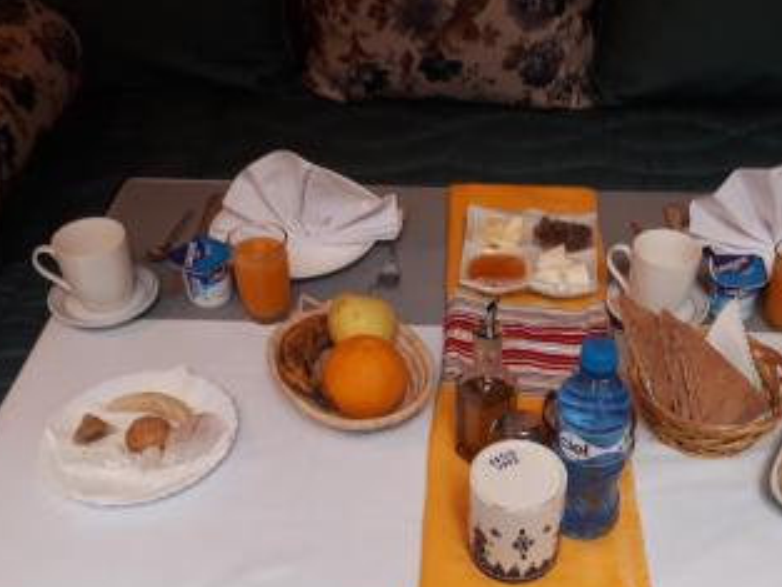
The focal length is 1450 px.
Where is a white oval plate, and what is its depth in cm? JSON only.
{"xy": [113, 455], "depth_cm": 167.2}
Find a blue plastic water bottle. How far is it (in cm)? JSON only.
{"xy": [593, 438], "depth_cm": 154.7}
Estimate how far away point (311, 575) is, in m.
1.564
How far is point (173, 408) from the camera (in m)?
1.742
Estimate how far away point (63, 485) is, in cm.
164.0
